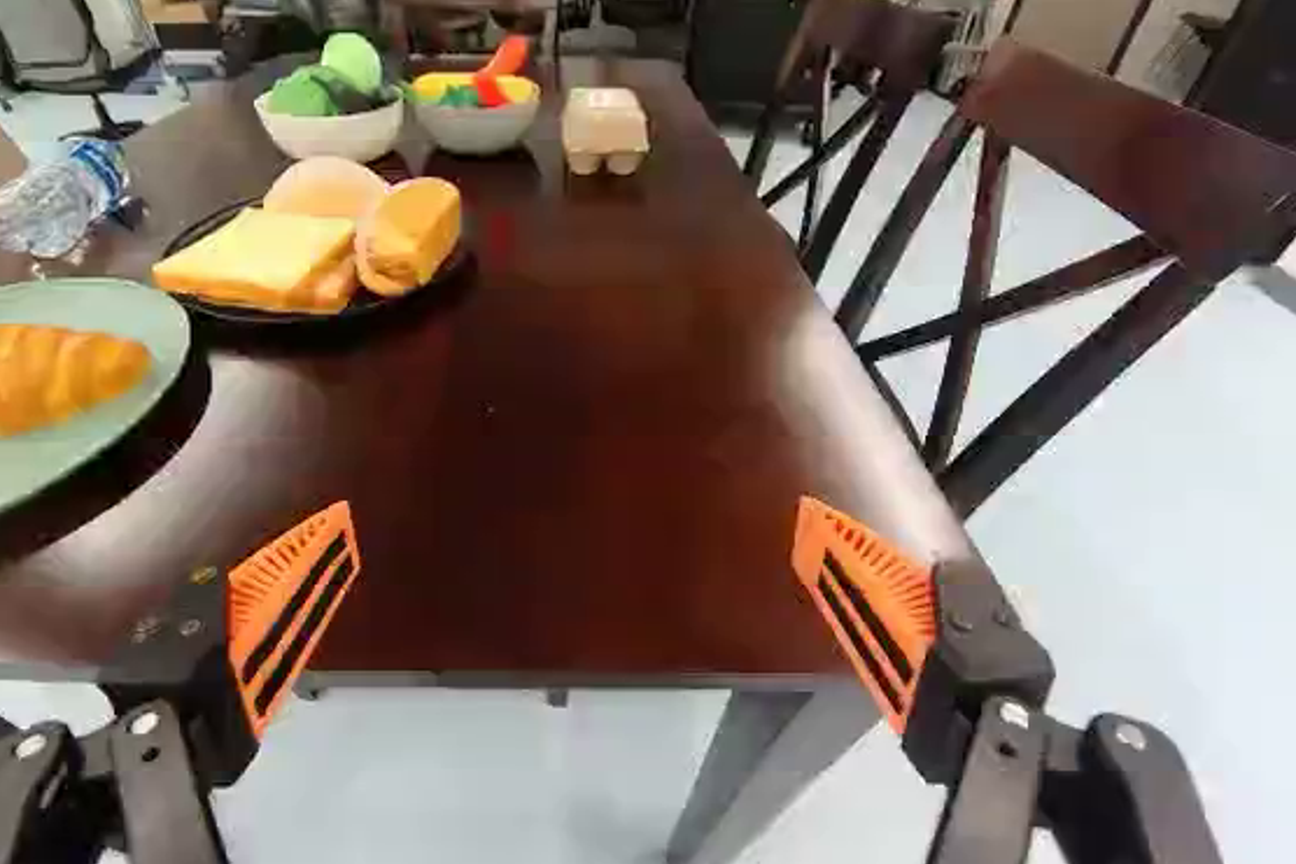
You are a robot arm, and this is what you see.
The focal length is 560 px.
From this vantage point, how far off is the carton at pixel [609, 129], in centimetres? 62.0 centimetres
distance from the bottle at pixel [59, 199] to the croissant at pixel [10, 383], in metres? 0.252 metres
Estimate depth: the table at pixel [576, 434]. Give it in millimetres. 334 millimetres
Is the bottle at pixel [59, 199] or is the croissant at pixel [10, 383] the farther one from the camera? the bottle
